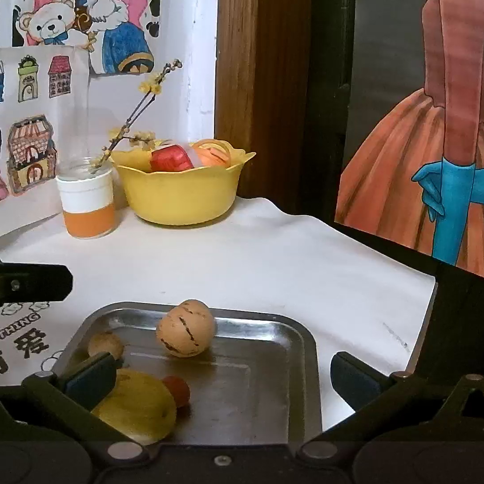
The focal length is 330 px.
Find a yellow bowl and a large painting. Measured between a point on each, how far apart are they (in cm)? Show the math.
Yellow bowl: pixel (195, 195), depth ≈ 43.4 cm
Large painting: pixel (460, 169), depth ≈ 51.0 cm
Gap in the image plane ≈ 51.7 cm
Depth gap = 51.0 - 43.4 = 7.6 cm
Total distance = √(gap in the image plane² + depth gap²) = √(51.7² + 7.6²) = 52.3 cm
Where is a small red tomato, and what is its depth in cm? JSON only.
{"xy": [180, 384], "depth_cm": 21.8}
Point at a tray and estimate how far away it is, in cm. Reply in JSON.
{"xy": [255, 384], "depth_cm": 24.2}
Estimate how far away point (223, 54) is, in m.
0.49
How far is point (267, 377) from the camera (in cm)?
24.8
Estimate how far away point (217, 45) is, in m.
0.48
